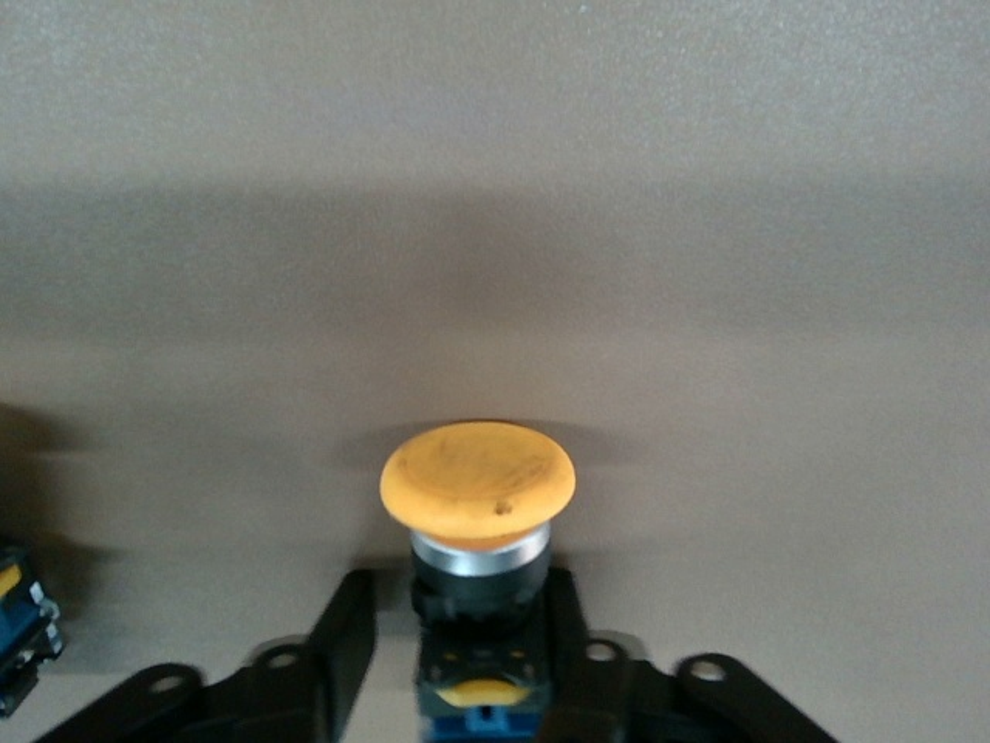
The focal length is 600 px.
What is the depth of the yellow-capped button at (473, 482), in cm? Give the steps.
Real size ≈ 3.8 cm
Edges: (383, 495), (572, 468)
Apparent size = √((572 − 383)² + (495 − 468)²) = 191 px
Depth = focal length × real size / apparent size = 600 × 3.8 / 191 = 11.9 cm
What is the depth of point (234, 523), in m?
0.145
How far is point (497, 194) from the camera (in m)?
0.117
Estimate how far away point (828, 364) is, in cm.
13.2
